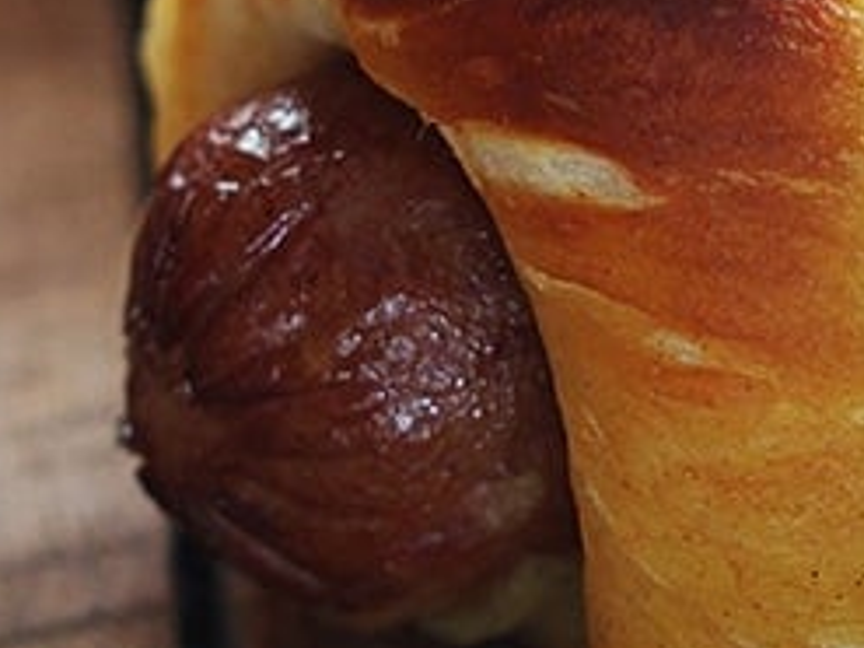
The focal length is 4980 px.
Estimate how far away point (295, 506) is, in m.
0.214
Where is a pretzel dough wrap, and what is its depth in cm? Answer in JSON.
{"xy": [669, 232], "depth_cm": 20.5}
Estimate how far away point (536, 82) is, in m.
0.206
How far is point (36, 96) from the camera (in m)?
0.266
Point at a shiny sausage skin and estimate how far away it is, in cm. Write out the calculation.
Pixel: (341, 362)
Edge pixels: (243, 103), (438, 607)
Apparent size = √((438 − 243)² + (607 − 103)²) = 540 px
Physical size ≈ 2.3 cm
Distance from the camera = focal length × physical size ÷ apparent size = 4980 × 2.3 ÷ 540 = 21.2 cm
